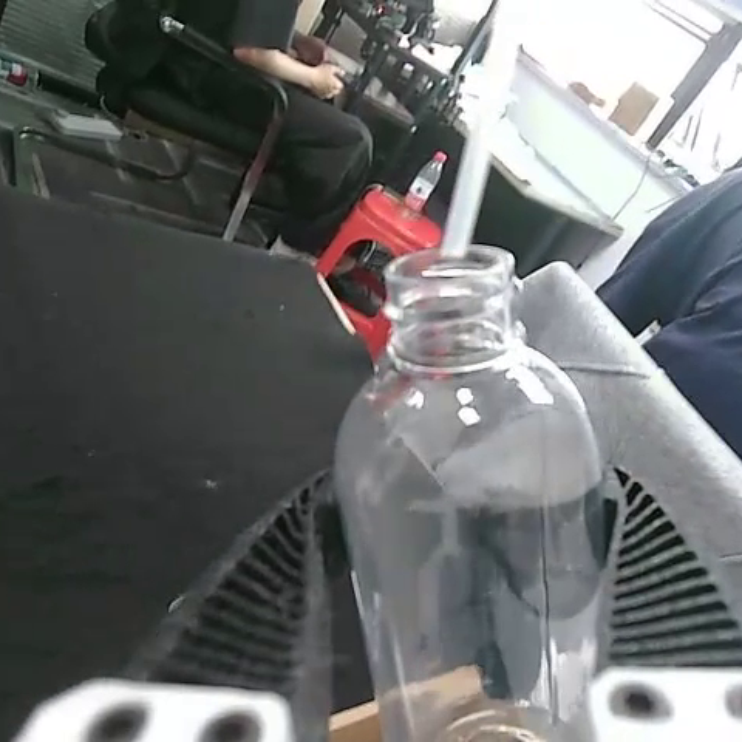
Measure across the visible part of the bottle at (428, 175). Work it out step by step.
Physical span ≈ 13.9 cm
Edge pixels: (410, 208), (442, 152)
Span in pixels = √((442 − 410)² + (208 − 152)²) = 64 px
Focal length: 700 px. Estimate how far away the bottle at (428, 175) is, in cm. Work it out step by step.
Distance from the camera = focal length × physical span / span in pixels = 700 × 13.9 / 64 = 152.0 cm
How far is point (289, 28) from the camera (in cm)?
136.0
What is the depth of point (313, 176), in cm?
141.8
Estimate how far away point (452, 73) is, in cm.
157.1
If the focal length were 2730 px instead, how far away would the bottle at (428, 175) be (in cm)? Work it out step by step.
Distance from the camera = focal length × physical span / span in pixels = 2730 × 13.9 / 64 = 592.9 cm
